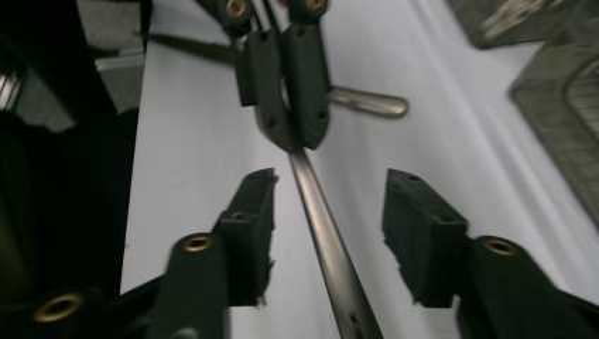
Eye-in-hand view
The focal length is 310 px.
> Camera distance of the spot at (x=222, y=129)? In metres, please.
0.209 m
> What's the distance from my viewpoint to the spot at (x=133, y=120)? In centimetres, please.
29.2 cm
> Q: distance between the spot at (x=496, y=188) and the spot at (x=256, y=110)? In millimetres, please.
157 mm
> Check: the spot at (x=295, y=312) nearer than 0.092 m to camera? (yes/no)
no
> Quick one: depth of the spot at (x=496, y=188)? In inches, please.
7.2 in
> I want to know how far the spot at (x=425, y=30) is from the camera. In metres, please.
0.254 m
